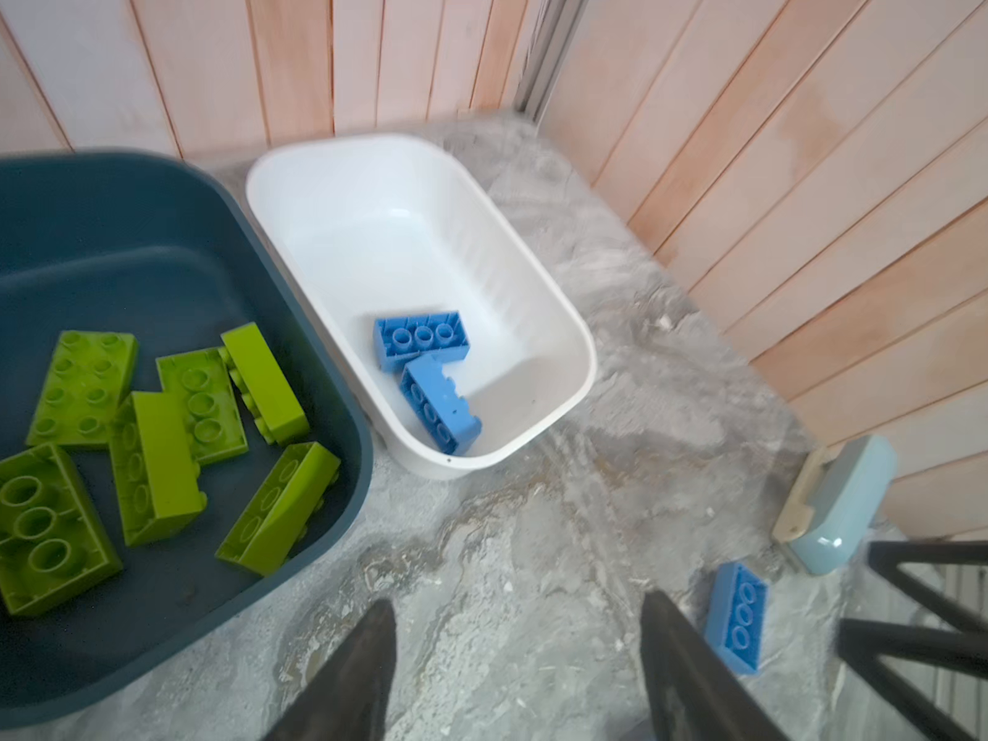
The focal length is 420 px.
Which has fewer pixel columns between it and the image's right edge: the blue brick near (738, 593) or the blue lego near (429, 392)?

The blue brick.

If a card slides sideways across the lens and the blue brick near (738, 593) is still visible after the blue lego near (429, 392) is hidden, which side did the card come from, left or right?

Left.

